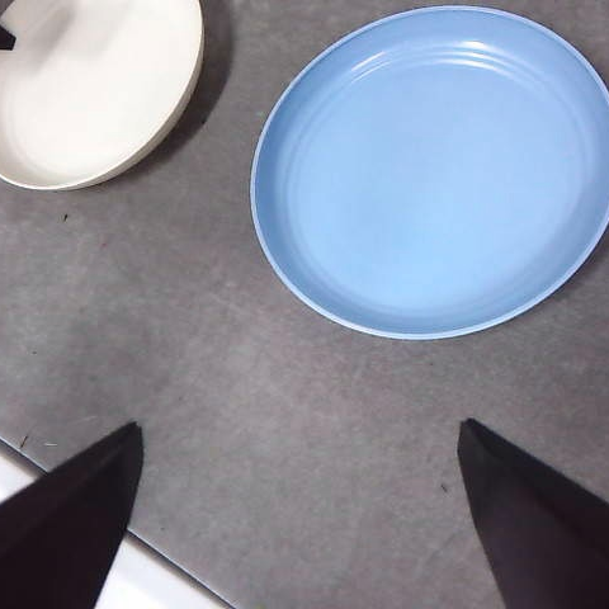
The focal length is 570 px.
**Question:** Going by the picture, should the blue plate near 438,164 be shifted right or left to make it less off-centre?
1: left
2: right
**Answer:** 1

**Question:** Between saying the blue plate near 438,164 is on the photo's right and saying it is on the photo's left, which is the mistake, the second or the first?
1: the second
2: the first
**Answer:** 1

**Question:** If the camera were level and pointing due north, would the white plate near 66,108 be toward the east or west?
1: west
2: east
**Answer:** 1

